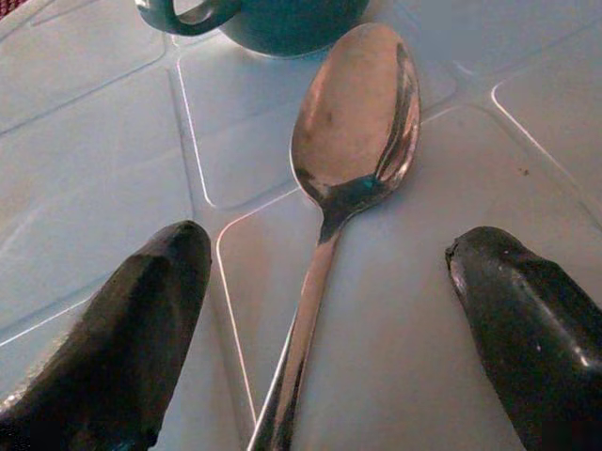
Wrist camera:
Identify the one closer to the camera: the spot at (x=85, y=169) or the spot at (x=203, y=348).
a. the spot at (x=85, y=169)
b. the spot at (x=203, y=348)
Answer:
b
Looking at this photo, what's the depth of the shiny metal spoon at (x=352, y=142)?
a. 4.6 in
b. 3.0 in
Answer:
a
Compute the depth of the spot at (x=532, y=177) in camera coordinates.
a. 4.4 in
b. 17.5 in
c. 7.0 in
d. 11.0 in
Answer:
a
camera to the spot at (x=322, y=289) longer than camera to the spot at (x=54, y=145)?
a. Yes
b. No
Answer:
b
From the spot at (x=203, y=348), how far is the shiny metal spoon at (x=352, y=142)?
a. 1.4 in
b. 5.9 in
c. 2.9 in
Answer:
c
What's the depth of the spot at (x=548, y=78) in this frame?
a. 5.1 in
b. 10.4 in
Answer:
a
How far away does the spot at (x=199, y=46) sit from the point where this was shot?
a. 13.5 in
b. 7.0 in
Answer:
b
